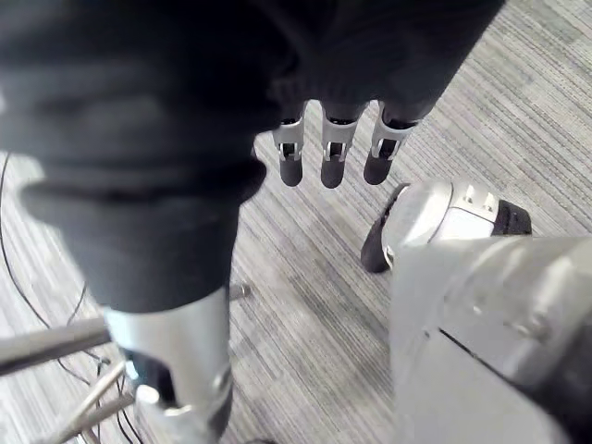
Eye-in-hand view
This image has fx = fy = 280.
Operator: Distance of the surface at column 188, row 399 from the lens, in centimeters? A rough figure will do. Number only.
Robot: 12
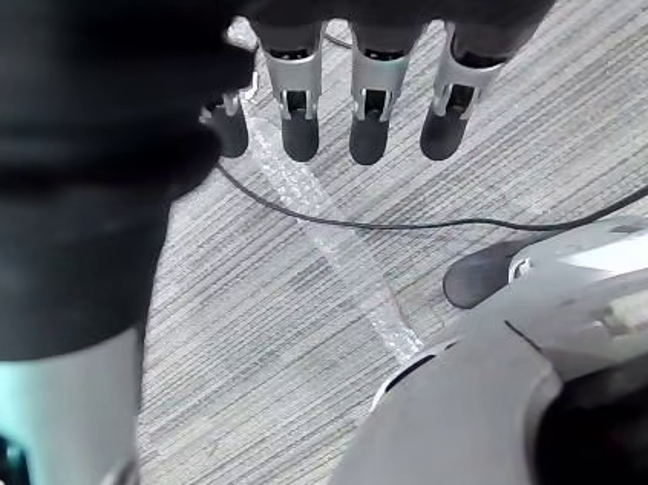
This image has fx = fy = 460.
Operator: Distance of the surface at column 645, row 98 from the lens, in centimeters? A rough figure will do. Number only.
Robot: 57
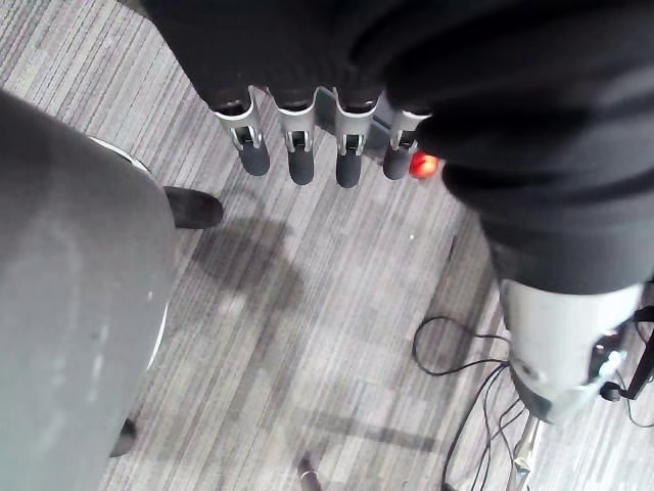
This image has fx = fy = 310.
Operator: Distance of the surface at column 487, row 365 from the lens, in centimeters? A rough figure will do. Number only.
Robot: 84
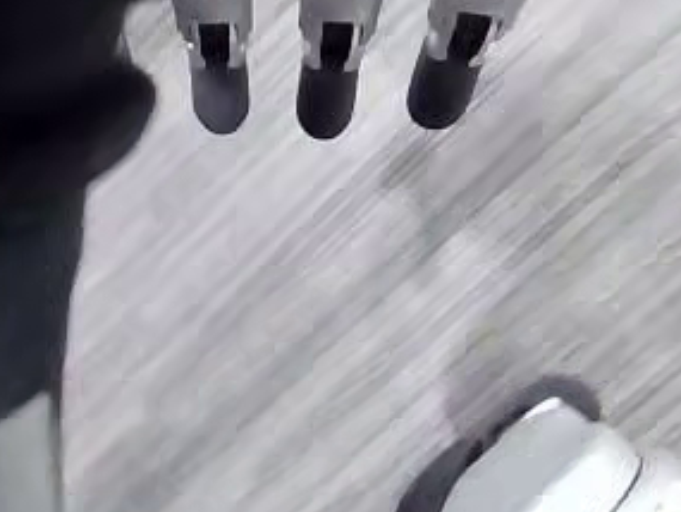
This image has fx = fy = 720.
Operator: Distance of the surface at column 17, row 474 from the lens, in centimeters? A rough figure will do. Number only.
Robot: 9
